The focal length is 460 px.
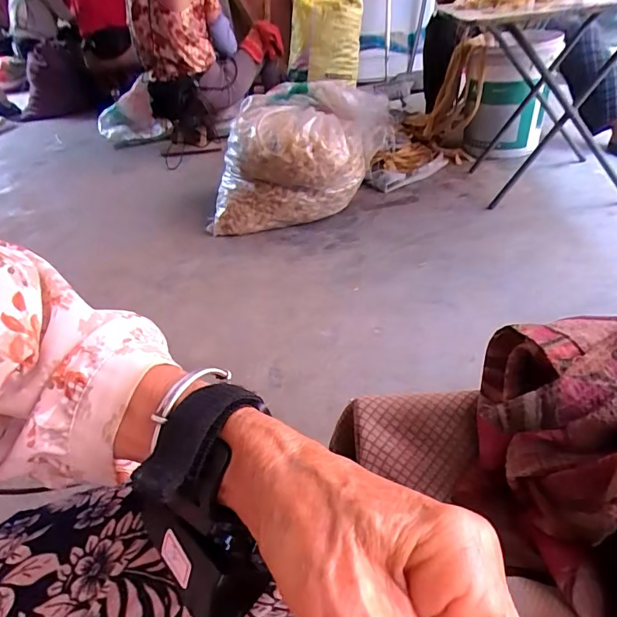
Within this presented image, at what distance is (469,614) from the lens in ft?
0.393

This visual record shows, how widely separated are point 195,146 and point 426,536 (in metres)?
2.385

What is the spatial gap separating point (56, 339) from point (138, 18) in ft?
7.128

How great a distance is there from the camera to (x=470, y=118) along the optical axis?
5.612 ft

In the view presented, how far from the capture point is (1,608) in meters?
0.252

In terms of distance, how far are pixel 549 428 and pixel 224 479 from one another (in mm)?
155

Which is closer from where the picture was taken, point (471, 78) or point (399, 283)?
point (399, 283)

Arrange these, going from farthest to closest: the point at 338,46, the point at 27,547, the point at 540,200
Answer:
1. the point at 338,46
2. the point at 540,200
3. the point at 27,547

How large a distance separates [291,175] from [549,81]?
0.853 meters

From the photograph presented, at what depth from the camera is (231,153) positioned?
4.817ft

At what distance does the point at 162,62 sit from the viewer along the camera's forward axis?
1.945m

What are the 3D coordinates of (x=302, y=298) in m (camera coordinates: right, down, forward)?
(-0.014, -0.026, 1.108)

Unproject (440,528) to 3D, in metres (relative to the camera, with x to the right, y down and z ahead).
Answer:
(0.038, 0.063, 0.130)

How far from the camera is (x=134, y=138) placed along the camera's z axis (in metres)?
2.546

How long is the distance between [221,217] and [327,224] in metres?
0.340

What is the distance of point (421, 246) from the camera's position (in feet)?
4.023

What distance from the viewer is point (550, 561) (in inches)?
8.98

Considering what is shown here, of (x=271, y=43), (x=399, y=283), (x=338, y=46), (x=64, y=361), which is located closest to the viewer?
(x=64, y=361)

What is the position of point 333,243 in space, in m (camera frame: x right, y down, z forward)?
(0.072, -0.186, 1.304)

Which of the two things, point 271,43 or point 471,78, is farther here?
point 271,43

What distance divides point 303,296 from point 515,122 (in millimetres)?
924

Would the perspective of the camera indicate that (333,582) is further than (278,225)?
No

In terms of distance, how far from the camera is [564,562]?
8.76 inches
